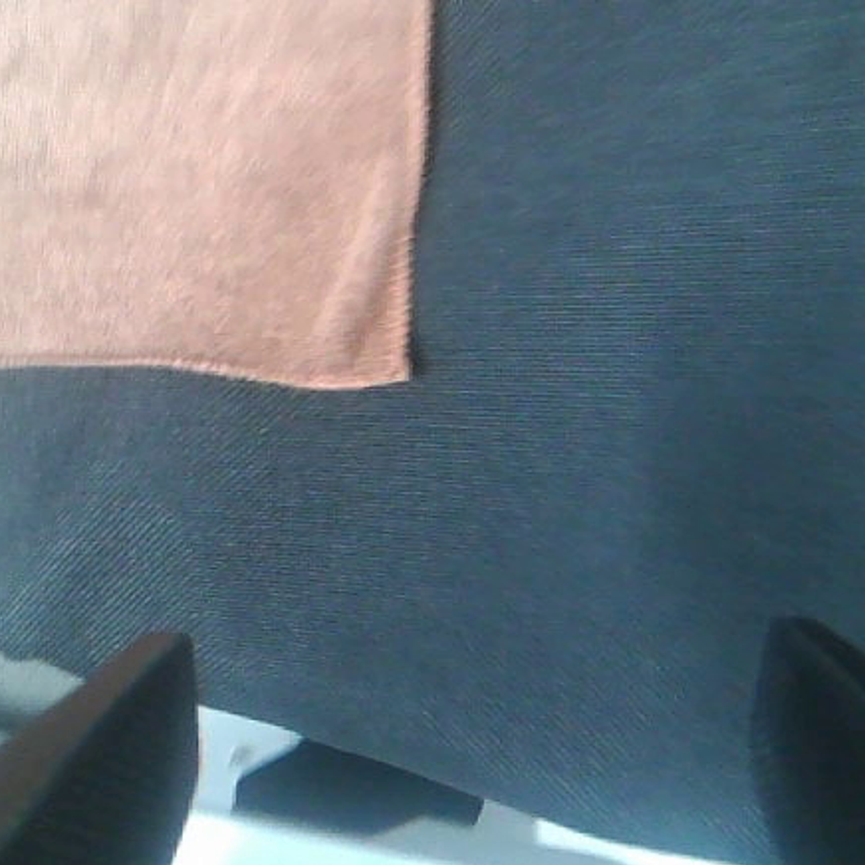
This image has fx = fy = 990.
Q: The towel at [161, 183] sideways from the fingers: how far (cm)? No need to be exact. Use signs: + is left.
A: 8
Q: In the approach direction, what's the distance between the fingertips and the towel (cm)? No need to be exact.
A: 19
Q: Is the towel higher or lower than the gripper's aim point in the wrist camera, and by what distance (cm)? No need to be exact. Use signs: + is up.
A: 4
